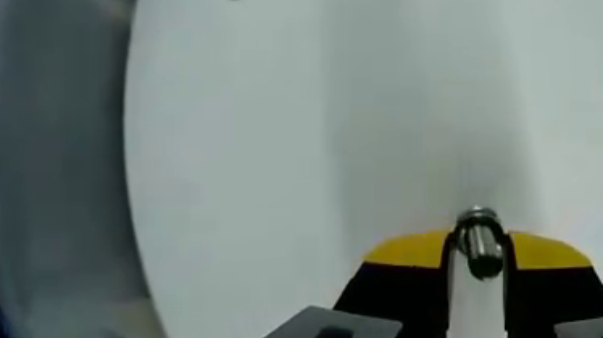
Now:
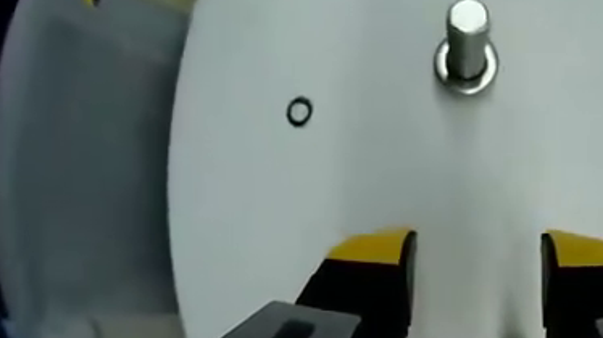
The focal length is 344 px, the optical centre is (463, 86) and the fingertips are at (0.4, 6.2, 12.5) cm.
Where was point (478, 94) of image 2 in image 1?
out of view
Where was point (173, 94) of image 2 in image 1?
[129, 35]
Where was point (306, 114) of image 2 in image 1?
out of view
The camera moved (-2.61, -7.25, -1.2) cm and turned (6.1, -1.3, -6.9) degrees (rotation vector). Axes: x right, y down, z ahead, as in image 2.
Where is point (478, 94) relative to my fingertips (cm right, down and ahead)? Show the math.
Same point in image 1: out of view, so can't triangulate
Depth by eye ≈ 19.7 cm
Right of the camera = (x − centre x) × depth ÷ focal length = (478 − 463) × 19.7 ÷ 344 = 0.9 cm
Down from the camera = (y − centre y) × depth ÷ focal length = (94 − 86) × 19.7 ÷ 344 = 0.5 cm
Offset = (right, down, depth) − fingertips = (0.9, 0.5, 19.7) − (0.4, 6.2, 12.5) = (0.5, -5.7, 7.2) cm
Is that point where the fingertips would close? no
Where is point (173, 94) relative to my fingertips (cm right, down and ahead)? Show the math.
Same point in image 1: (129, 35)
Lens distortion: too large to triangulate
Depth by eye ≈ 20.1 cm
Right of the camera ≈ -23.2 cm
Down from the camera ≈ 0.6 cm
Offset = (right, down, depth) − fingertips = (-23.2, 0.6, 20.1) − (0.4, 6.2, 12.5) = (-23.6, -5.6, 7.6) cm
Is that point where the fingertips would close? no
